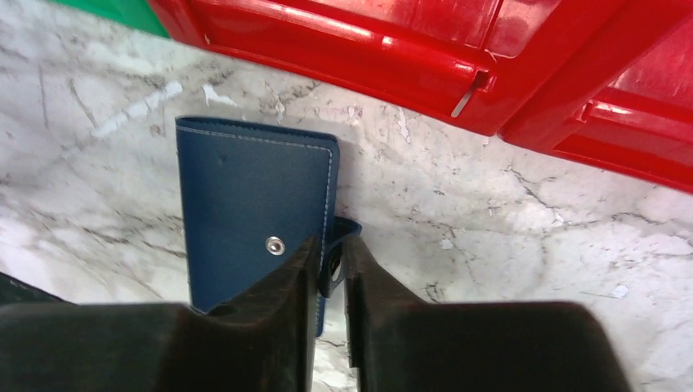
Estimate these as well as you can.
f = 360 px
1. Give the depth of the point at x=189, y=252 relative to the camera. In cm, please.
17.9
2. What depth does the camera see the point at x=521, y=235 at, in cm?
16.3
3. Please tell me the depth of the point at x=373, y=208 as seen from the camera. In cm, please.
17.2
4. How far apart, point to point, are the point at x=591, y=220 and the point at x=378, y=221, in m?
0.094
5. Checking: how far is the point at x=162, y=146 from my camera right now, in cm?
18.1
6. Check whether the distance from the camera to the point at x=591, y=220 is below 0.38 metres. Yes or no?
Yes.
